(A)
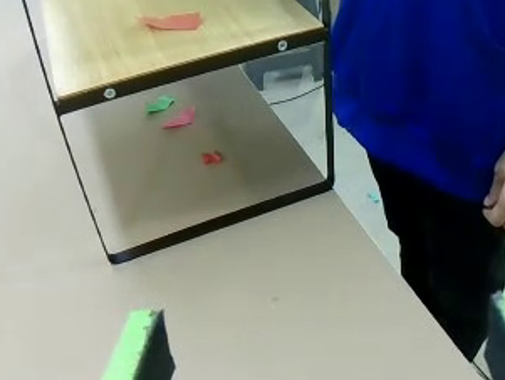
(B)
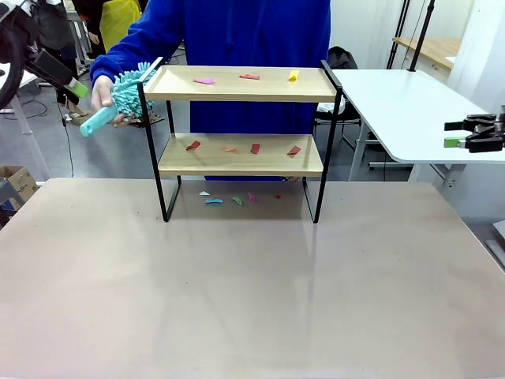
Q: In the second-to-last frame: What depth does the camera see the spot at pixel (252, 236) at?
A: 51.2 centimeters
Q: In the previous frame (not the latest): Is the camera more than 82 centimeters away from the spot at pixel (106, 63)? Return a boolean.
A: false
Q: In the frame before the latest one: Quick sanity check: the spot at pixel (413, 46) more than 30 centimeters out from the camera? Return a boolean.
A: true
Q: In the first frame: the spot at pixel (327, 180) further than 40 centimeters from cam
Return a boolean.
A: true
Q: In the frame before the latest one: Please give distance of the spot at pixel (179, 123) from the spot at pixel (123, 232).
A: 16.7 centimeters
